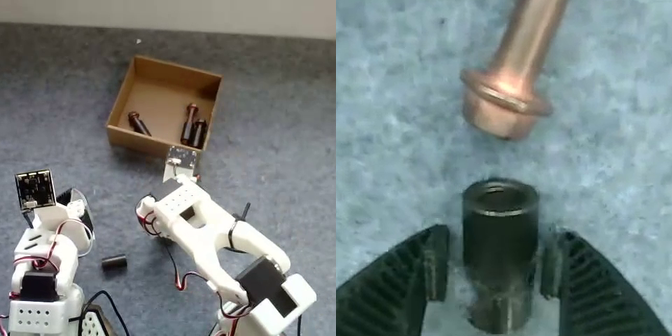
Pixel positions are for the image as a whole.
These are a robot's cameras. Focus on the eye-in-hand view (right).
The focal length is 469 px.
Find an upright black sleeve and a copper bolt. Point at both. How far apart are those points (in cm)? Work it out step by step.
Upright black sleeve: pixel (500, 251), depth: about 10.9 cm
Copper bolt: pixel (533, 26), depth: about 9.4 cm
Gap across the image: about 4.8 cm
Depth gap = 10.9 - 9.4 = 1.5 cm
Straight-line distance = sqrt(gap across the image^2 + depth gap^2) = sqrt(4.8^2 + 1.5^2) = 5.0 cm
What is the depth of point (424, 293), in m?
0.110
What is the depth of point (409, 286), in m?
0.101
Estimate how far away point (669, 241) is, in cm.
12.6
